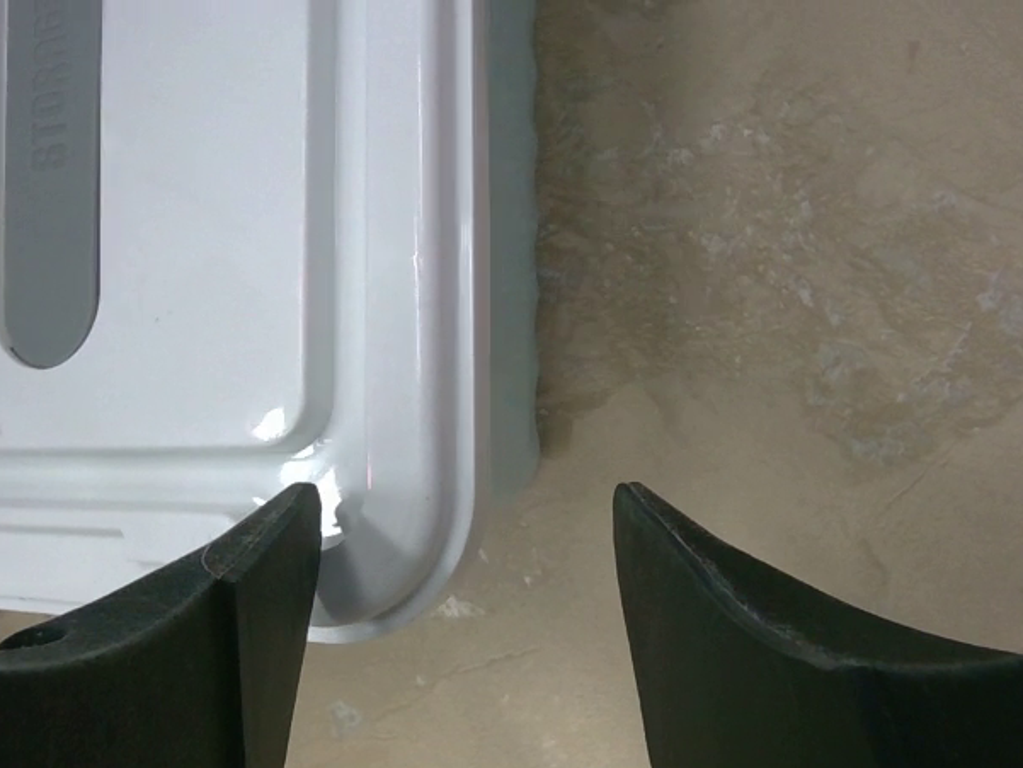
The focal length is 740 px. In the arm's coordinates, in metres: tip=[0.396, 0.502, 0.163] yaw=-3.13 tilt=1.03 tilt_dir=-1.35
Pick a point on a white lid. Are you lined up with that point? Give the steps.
White lid: at (38, 429)
Spot straight below the gripper: (466, 496)
Error right in the picture: about -0.110 m
Error up in the picture: about 0.015 m
Picture right, in the arm's axes = (cos(yaw), sin(yaw)) = (cos(-3.13), sin(-3.13)) = (-1.000, -0.012)
Picture up, in the arm's axes = (-sin(yaw), cos(yaw)) = (0.012, -1.000)
Move = error right * picture right + error up * picture up = -0.110 * (-1.000, -0.012) + 0.015 * (0.012, -1.000) = (0.110, -0.014) m
Goal = tip + move = (0.396, 0.502) + (0.110, -0.014) = (0.506, 0.488) m
Distance to move = sqrt(0.110^2 + (-0.014)^2) = 0.111 m
Lined up (within 0.02 m)? 0.111 >= 0.02, so no
